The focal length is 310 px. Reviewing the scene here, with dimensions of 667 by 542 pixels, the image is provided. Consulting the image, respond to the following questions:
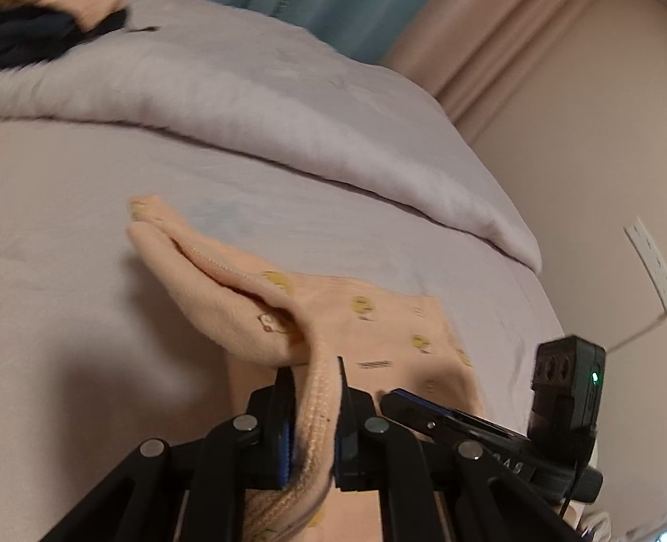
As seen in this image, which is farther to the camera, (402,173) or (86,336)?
(402,173)

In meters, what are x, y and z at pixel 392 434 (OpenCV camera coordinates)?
(0.016, 0.043, 0.072)

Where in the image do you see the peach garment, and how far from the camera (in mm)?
(364, 326), 282 mm

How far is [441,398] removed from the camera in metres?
0.282

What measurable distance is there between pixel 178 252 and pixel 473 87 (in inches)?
52.27

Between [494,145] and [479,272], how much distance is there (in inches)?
36.02

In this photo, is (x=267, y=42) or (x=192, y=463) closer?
(x=192, y=463)

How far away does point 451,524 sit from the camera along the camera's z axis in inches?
1.95

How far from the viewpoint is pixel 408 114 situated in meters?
0.639

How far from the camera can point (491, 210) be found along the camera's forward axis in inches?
23.61

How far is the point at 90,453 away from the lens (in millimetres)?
109

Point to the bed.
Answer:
(41, 212)

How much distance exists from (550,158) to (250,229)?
47.42 inches

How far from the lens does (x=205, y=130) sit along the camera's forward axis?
0.308 meters

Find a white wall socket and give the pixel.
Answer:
(654, 266)

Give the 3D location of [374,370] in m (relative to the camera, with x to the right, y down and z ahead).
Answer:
(0.036, 0.087, 0.259)

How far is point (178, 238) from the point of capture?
0.439 feet

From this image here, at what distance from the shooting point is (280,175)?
0.364 metres

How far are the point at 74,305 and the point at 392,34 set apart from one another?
1.144 metres

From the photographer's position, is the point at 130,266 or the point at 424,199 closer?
the point at 130,266
